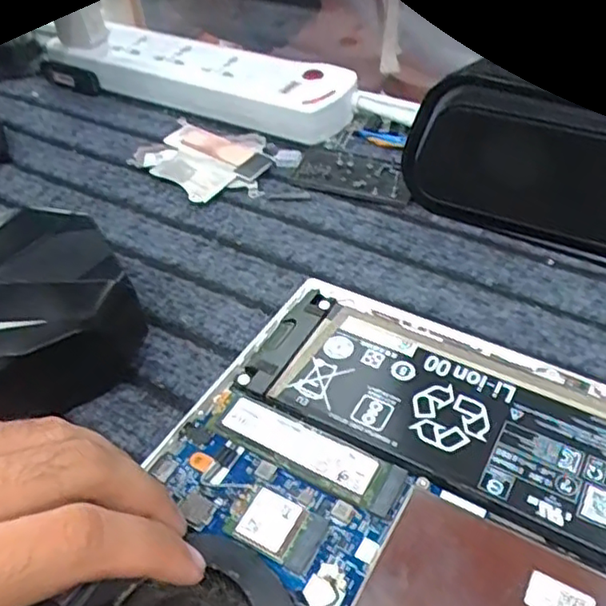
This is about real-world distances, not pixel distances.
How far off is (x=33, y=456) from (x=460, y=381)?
171 mm

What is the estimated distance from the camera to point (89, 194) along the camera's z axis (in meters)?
0.418

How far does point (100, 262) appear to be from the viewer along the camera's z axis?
29.9cm

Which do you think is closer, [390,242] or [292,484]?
[292,484]

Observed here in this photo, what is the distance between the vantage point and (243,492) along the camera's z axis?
0.245 meters

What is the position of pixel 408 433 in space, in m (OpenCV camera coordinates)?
(0.043, 0.053, 0.258)

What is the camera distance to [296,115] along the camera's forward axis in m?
0.427

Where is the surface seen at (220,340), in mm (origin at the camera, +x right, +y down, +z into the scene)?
(-43, 20, 331)

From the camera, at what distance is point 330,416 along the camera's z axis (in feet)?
0.871

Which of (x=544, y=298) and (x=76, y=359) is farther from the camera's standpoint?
(x=544, y=298)

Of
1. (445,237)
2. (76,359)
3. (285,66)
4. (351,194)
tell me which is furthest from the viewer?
(285,66)

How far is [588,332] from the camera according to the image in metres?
0.317

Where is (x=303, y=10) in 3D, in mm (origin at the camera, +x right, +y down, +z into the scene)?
(0, -298, 651)

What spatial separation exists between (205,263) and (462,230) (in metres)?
0.151

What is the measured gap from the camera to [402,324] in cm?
30.8

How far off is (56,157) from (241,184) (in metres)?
0.141

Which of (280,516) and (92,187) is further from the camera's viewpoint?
(92,187)

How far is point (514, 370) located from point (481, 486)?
0.066m

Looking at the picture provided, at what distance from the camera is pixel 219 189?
409 mm

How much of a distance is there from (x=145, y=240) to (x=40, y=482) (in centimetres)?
22.3

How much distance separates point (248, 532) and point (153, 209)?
0.236 meters

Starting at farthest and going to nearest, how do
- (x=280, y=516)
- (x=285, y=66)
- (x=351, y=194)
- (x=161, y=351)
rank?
(x=285, y=66) → (x=351, y=194) → (x=161, y=351) → (x=280, y=516)

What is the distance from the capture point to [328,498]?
0.243 m
